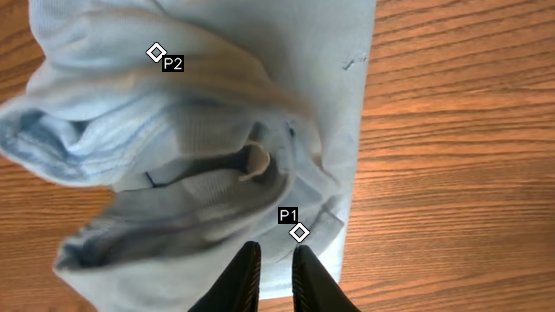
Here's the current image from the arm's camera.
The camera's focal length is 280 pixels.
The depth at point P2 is 139 mm.
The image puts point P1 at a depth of 181 mm.
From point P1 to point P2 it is 132 mm.
